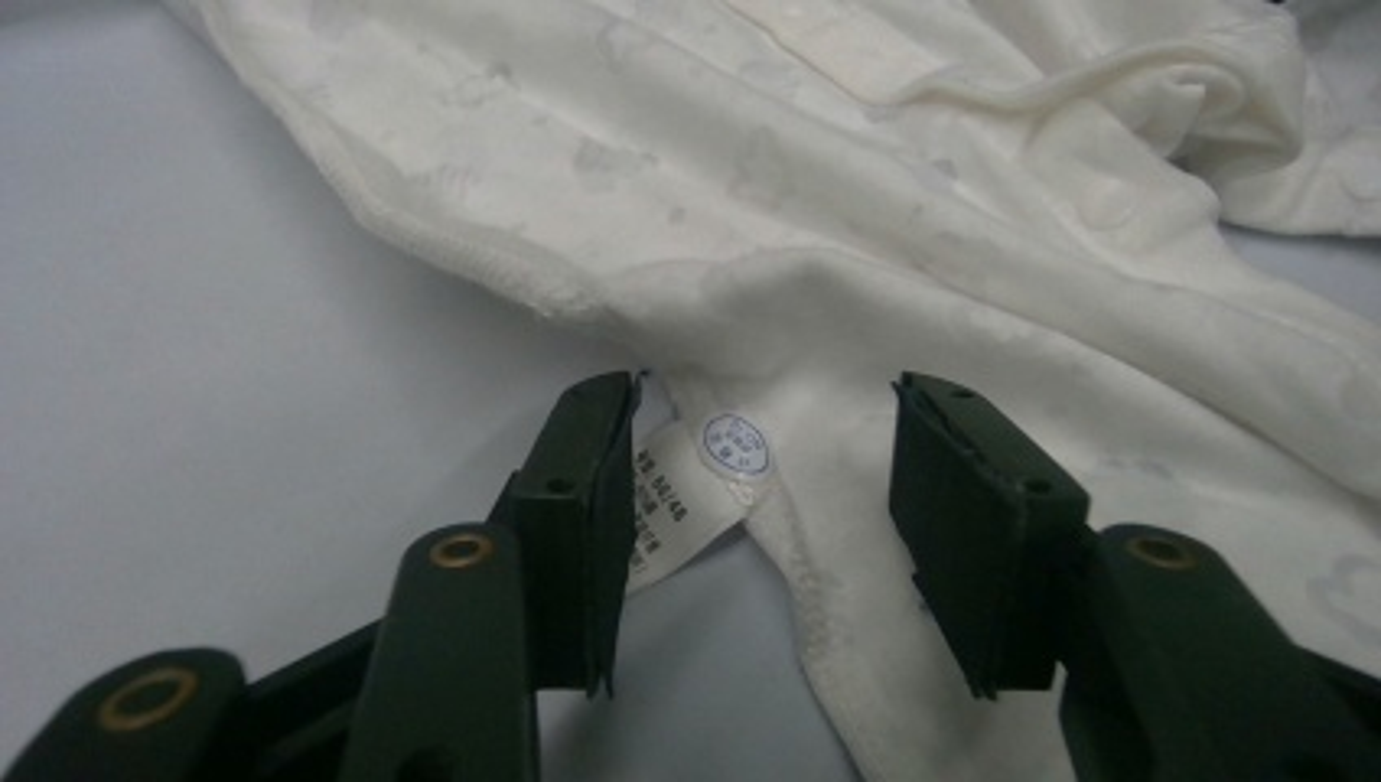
### How far does the camera sit from the small white care label at (x=688, y=509)? No need to be exact. Reply in plain English.
The small white care label at (x=688, y=509) appears at a camera distance of 0.09m.

### In this picture, how far from the camera is the round printed stamp? No need to be exact. Reply in plain English.
From where the picture was taken, the round printed stamp is about 0.09m away.

### How wide must the gripper open to fit around the round printed stamp? No need to be exact. Reply in plain English.
The estimated width of the round printed stamp is 0.01m.

### Distance between the round printed stamp at (x=734, y=444) and the small white care label at (x=688, y=509) please
No need to be exact. Reply in plain English.
The estimated distance from the small white care label at (x=688, y=509) to the round printed stamp at (x=734, y=444) is 0.01m.

